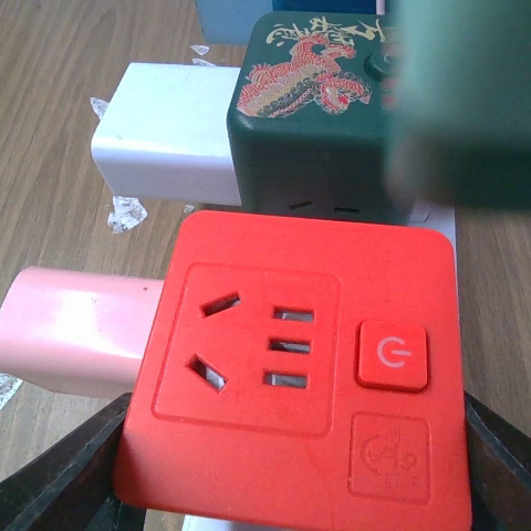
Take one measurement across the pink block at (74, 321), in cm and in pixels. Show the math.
True size ≈ 3.0 cm
Endpoints: (67, 392), (80, 274)
Apparent size = √((80 - 67)² + (392 - 274)²) = 119 px
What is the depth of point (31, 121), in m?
0.239
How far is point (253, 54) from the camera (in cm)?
12.6
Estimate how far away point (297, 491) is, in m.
0.069
